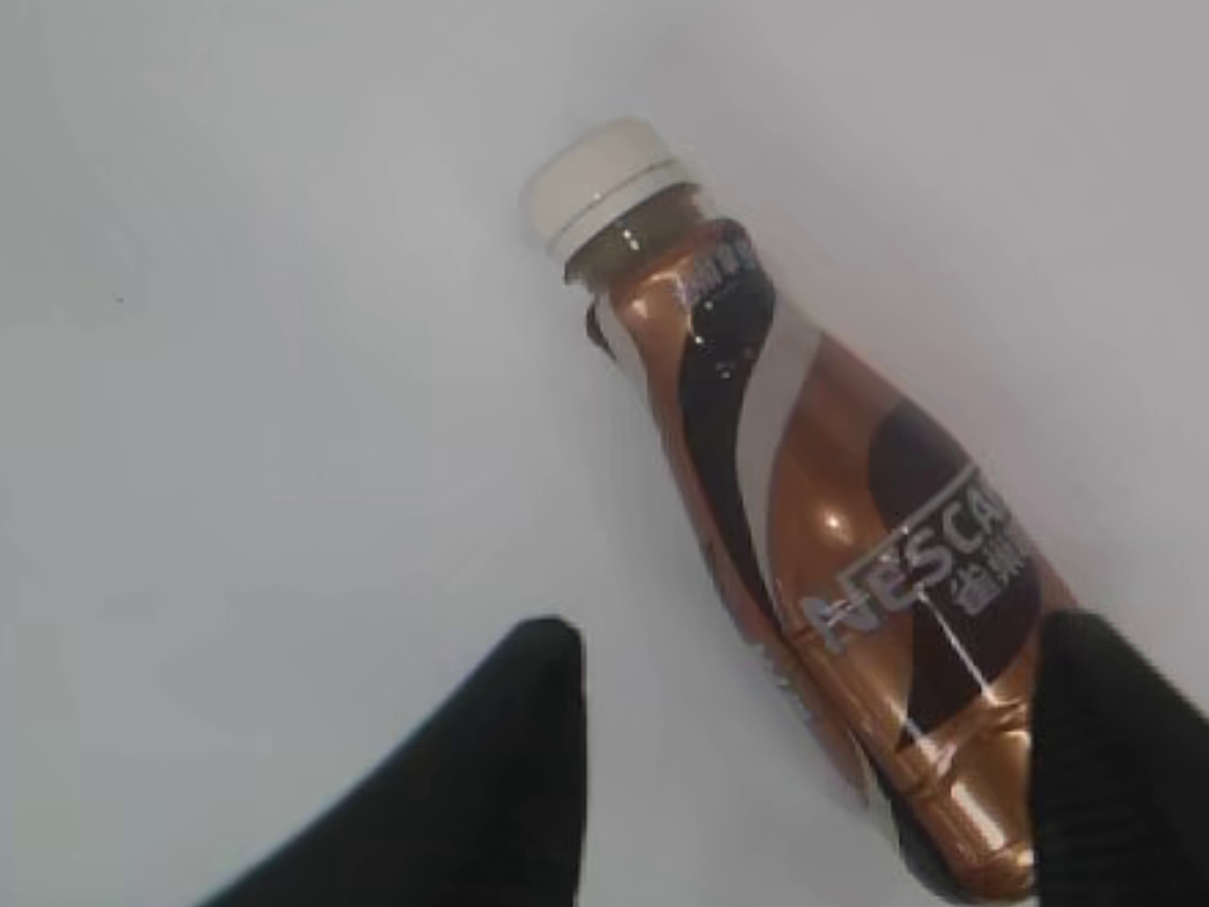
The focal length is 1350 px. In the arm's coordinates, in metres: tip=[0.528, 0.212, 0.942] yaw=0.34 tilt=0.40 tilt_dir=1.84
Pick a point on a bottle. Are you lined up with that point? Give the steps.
Bottle: pixel (875, 568)
Going straight down, the gripper lands at: (776, 551)
Gap right in the image: about 0.018 m
Gap up in the image: about -0.002 m
Image right, in the arm's axes = (cos(yaw), sin(yaw)) = (cos(0.34), sin(0.34)) = (0.943, 0.333)
Image up, in the arm's axes = (-sin(yaw), cos(yaw)) = (-0.333, 0.943)
Move = gap right * image right + gap up * image up = 0.018 * (0.943, 0.333) + (-0.002) * (-0.333, 0.943) = (0.018, 0.004) m
New position = tip + move = (0.528, 0.212) + (0.018, 0.004) = (0.546, 0.216) m
Length of the move = sqrt(0.018^2 + 0.004^2) = 0.018 m
Lined up (within 0.02 m)? 0.018 < 0.02, so yes
